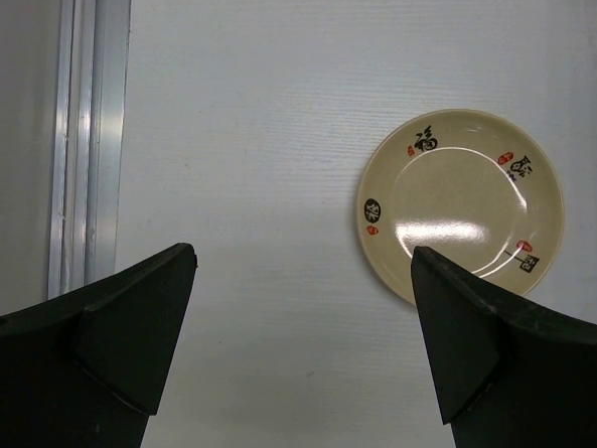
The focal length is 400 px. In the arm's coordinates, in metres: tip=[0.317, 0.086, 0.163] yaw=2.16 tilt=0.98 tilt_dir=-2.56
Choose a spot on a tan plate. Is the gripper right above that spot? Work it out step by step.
Tan plate: at (457, 183)
Going straight down, the gripper lands at: (307, 251)
Error right in the image ≈ 0.114 m
Error up in the image ≈ 0.051 m
Image right, in the arm's axes = (cos(yaw), sin(yaw)) = (cos(2.16), sin(2.16)) = (-0.556, 0.831)
Image up, in the arm's axes = (-sin(yaw), cos(yaw)) = (-0.831, -0.556)
Move = error right × image right + error up × image up = 0.114 × (-0.556, 0.831) + 0.051 × (-0.831, -0.556) = (-0.106, 0.066) m
Target = tip + move = (0.317, 0.086) + (-0.106, 0.066) = (0.211, 0.152) m
Length of the move = √((-0.106)² + 0.066²) = 0.125 m
Lined up (within 0.02 m)? 0.125 ≥ 0.02, so no
